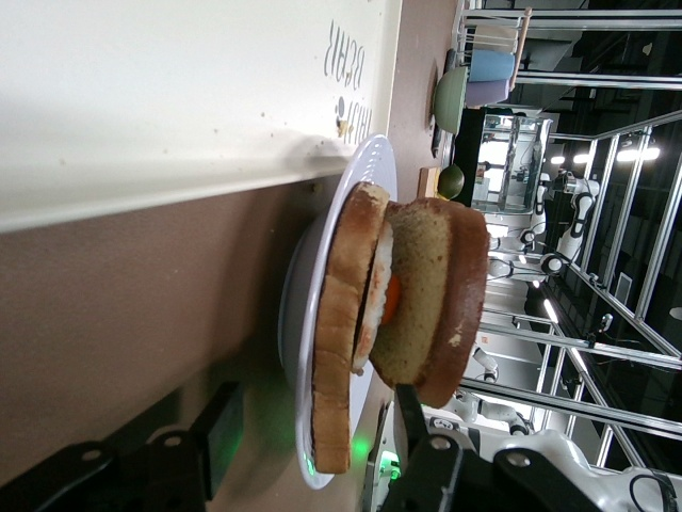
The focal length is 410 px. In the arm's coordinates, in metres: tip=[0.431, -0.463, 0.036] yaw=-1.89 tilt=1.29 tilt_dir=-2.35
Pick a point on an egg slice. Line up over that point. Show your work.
Egg slice: at (375, 301)
Going straight down, the gripper lands at: (220, 392)
Error right in the picture ≈ 0.061 m
Error up in the picture ≈ 0.017 m
Picture right, in the arm's axes = (cos(yaw), sin(yaw)) = (cos(-1.89), sin(-1.89)) = (-0.314, -0.949)
Picture up, in the arm's axes = (-sin(yaw), cos(yaw)) = (0.949, -0.314)
Move = error right * picture right + error up * picture up = 0.061 * (-0.314, -0.949) + 0.017 * (0.949, -0.314) = (-0.003, -0.063) m
Target = tip + move = (0.431, -0.463) + (-0.003, -0.063) = (0.428, -0.526) m
Length of the move = sqrt((-0.003)^2 + (-0.063)^2) = 0.063 m
Lined up already (within 0.02 m)? 0.063 >= 0.02, so no
